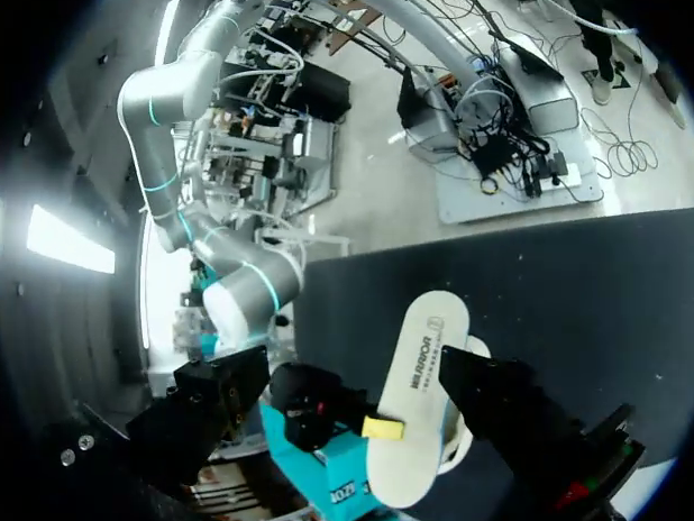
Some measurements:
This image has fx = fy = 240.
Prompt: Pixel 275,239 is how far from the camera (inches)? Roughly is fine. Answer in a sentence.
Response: The distance from the camera to pixel 275,239 is 57 inches.

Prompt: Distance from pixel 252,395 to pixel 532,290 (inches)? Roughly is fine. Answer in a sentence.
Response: The 3D distance between pixel 532,290 and pixel 252,395 comes to 13 inches.

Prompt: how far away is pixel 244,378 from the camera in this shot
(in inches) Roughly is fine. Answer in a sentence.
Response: Pixel 244,378 sits 3 inches from the camera.

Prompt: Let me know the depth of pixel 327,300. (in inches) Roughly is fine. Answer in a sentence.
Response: The distance from the camera to pixel 327,300 is 24 inches.

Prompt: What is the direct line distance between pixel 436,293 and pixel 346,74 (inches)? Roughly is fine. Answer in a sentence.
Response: The real-world distance between pixel 436,293 and pixel 346,74 is approximately 104 inches.

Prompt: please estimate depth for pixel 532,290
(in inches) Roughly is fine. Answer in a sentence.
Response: Along the camera's viewing axis, pixel 532,290 is 10 inches out.

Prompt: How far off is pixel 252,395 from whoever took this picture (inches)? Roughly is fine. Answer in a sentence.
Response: Relative to the camera, pixel 252,395 sits at a depth of 3 inches.

